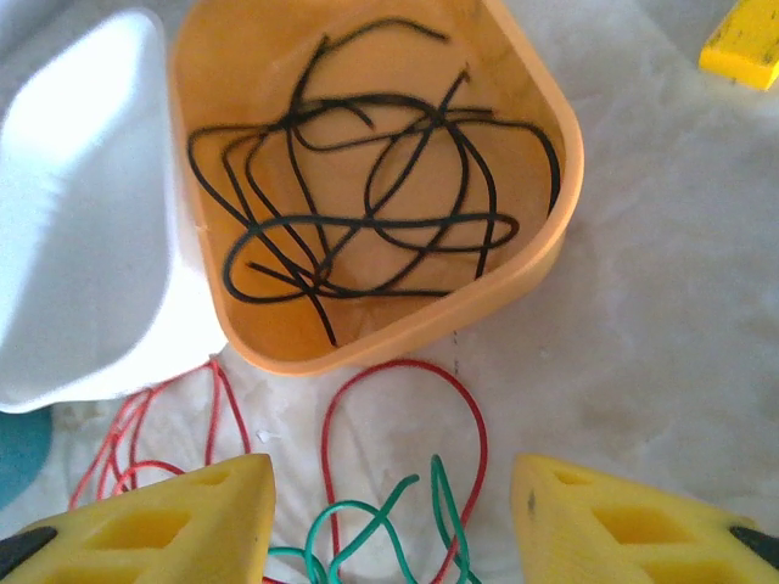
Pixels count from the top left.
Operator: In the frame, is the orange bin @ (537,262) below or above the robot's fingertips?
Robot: Above
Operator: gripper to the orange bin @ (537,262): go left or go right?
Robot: Right
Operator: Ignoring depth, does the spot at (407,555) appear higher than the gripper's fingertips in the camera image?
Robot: No
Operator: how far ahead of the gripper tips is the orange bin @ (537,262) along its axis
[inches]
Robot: 3.2 in
